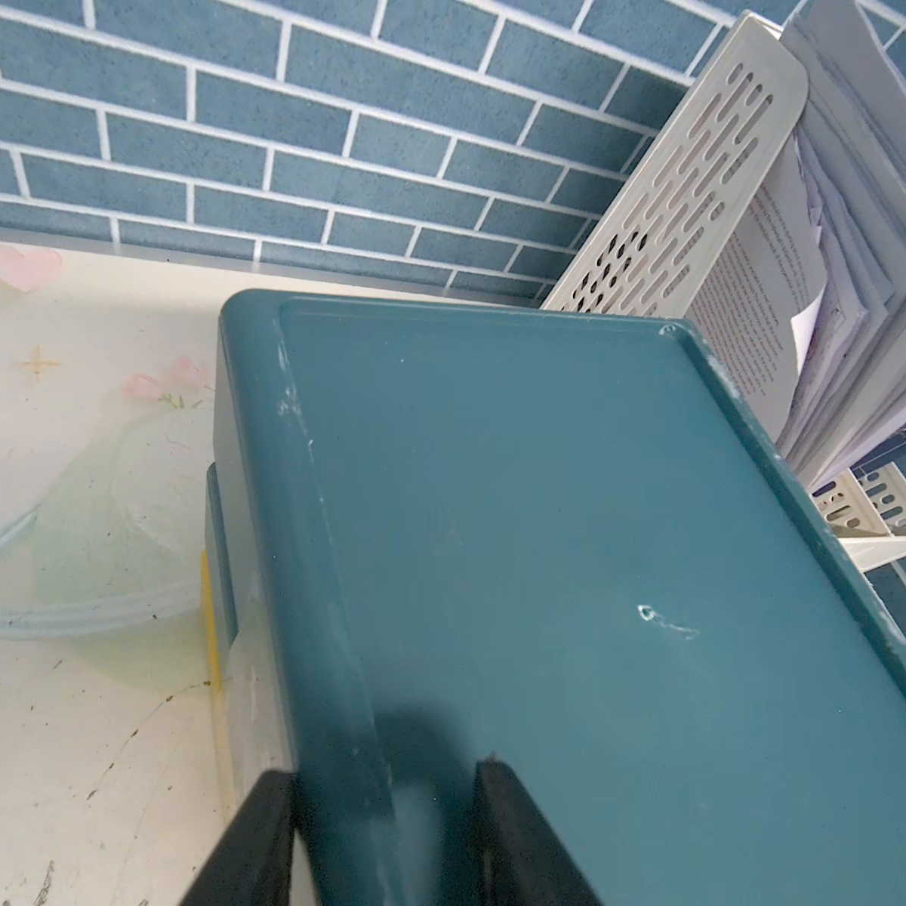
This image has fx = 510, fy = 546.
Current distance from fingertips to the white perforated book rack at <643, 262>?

~40.9 cm

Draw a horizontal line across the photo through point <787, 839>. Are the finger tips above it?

yes

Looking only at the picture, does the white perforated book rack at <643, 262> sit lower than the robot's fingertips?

no

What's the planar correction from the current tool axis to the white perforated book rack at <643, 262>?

19.8 cm to the right and 5.2 cm up

